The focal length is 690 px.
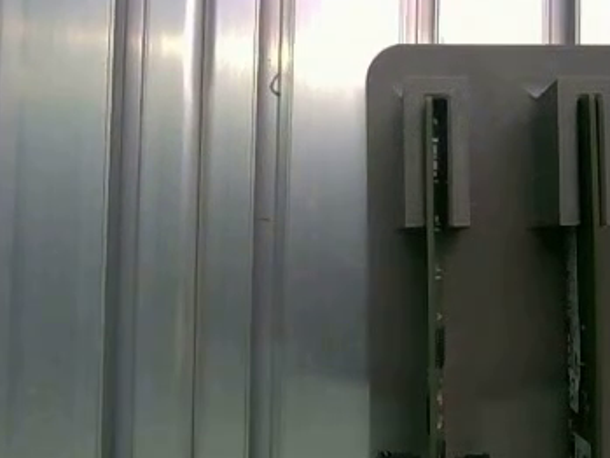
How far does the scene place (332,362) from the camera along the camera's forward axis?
0.19m

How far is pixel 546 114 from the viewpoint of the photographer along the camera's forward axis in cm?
16.5

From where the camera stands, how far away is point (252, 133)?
192mm

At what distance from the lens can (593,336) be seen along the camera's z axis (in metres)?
0.15

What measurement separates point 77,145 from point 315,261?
0.236 ft

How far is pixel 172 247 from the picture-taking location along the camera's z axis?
19.4 cm

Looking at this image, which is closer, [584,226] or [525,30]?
[584,226]

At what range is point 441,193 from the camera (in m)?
0.16

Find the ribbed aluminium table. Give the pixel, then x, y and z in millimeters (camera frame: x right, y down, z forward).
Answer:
[109,247], at (-52, 5, 196)

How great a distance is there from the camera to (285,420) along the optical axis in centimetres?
18.8

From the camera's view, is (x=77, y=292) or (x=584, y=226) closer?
(x=584, y=226)

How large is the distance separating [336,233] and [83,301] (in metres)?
0.07

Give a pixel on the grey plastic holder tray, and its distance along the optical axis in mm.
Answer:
(506, 371), 176 mm

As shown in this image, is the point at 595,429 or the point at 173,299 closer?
the point at 595,429

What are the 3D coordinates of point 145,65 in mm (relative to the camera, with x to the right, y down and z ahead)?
(-43, -45, 196)

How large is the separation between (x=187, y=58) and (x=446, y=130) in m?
0.08

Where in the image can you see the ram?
(439,299)

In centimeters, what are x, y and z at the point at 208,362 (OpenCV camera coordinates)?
(-2.5, 3.6, 19.2)

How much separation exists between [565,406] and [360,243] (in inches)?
2.72

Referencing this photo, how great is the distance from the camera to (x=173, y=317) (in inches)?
7.60
